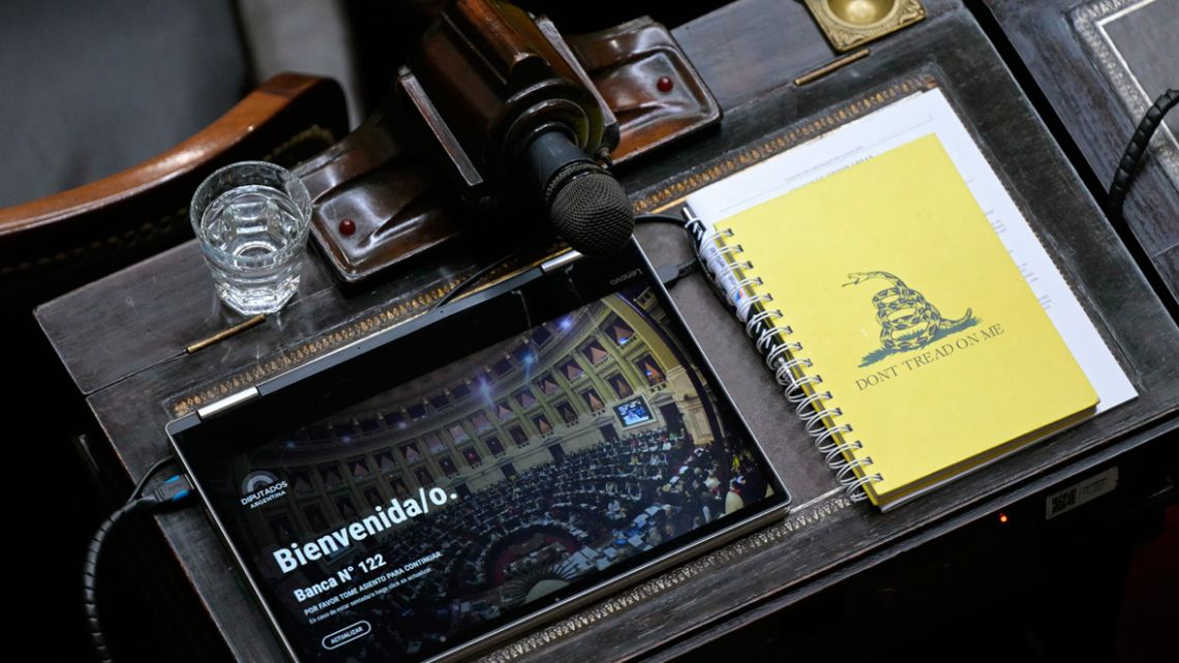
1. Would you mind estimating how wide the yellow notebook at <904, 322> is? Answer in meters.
0.17m.
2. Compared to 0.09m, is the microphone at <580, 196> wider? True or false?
False.
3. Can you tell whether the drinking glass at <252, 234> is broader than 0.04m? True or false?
True.
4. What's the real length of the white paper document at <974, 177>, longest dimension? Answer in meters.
0.27m.
